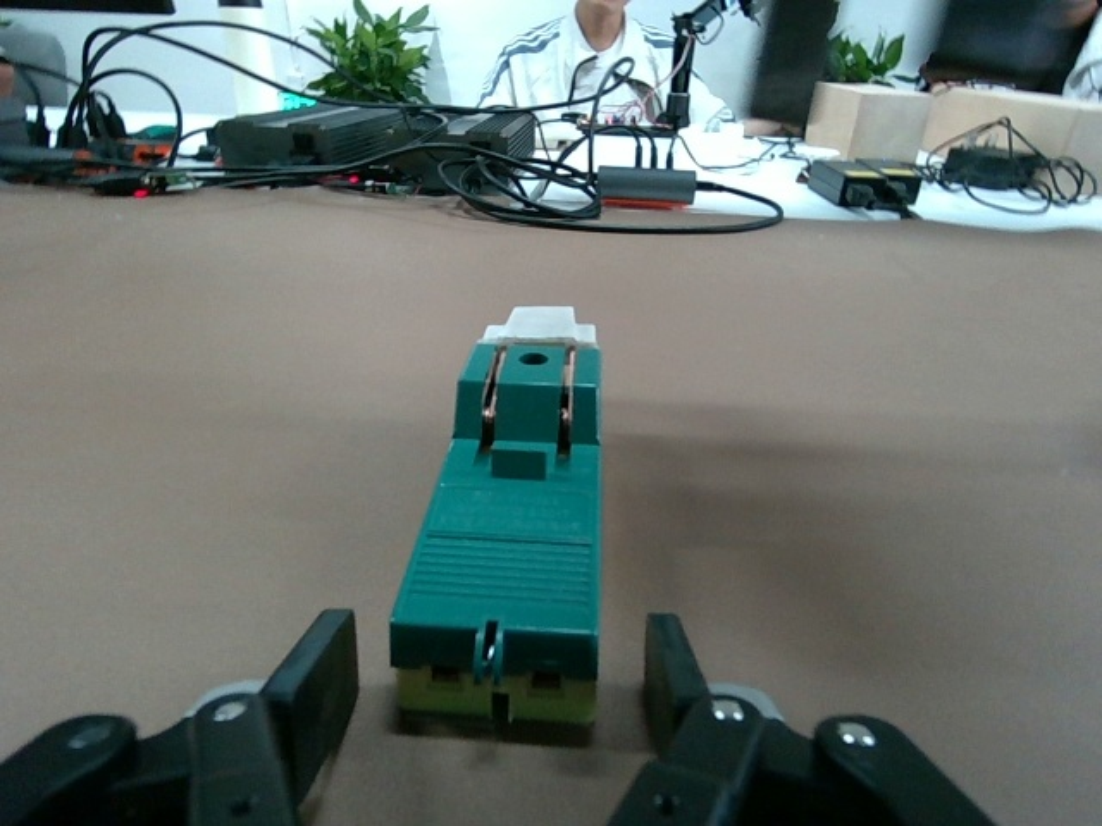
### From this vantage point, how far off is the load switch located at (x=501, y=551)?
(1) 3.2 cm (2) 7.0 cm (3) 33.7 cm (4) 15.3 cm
4

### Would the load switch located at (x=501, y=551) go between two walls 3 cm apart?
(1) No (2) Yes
1

